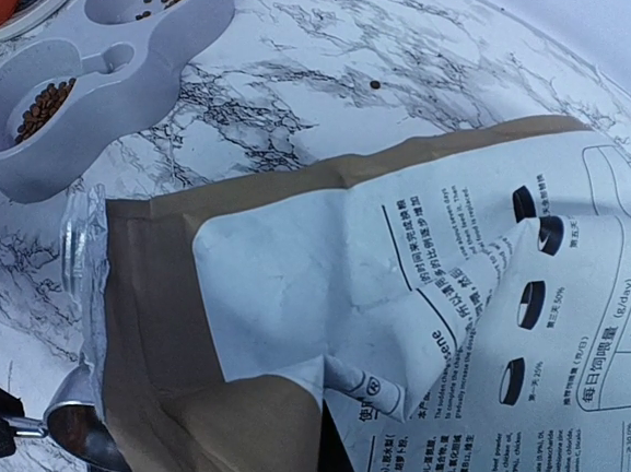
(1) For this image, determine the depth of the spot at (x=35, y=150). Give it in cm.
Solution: 22.4
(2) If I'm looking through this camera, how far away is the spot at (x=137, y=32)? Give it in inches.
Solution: 10.0
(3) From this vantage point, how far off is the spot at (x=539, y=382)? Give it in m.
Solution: 0.179
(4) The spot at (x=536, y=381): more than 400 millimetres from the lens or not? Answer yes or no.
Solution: No
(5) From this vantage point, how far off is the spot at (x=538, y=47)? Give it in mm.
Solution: 346
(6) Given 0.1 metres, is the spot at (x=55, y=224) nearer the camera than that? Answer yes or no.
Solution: No
